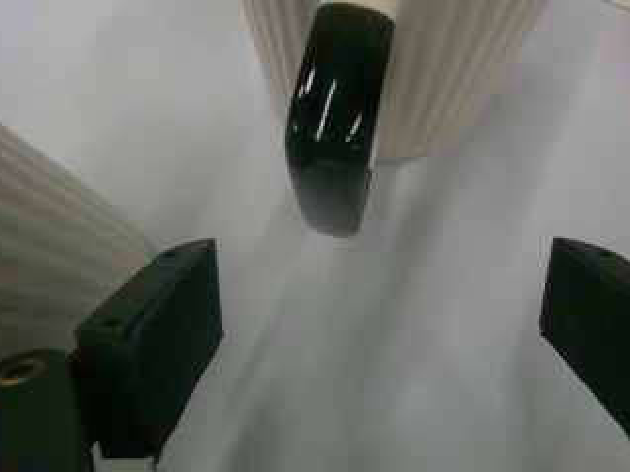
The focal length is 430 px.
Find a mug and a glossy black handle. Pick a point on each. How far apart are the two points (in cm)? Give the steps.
Mug: pixel (347, 63), depth ≈ 7.2 cm
Glossy black handle: pixel (333, 115), depth ≈ 7.1 cm
Offset across the image ≈ 0.9 cm
Depth offset = 7.2 - 7.1 = 0.1 cm
Distance = sqrt(offset across the image^2 + depth offset^2) = sqrt(0.9^2 + 0.1^2) = 0.9 cm
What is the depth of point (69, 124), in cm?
15.7
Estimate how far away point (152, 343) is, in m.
0.067
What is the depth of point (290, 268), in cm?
14.3
